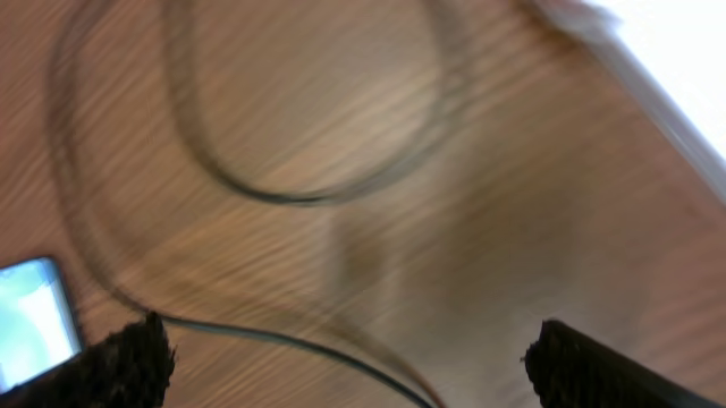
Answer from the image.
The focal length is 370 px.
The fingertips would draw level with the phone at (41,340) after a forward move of 108 mm.
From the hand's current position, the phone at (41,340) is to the left.
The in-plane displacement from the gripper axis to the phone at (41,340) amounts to 211 mm left and 112 mm down.
